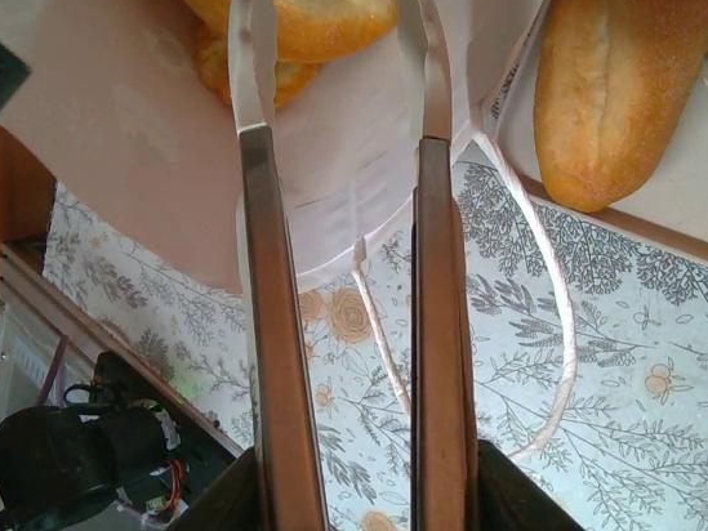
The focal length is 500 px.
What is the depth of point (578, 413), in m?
0.29
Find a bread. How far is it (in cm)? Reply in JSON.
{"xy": [623, 52], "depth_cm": 20.9}
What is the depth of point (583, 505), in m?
0.29
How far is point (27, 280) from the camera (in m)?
0.57
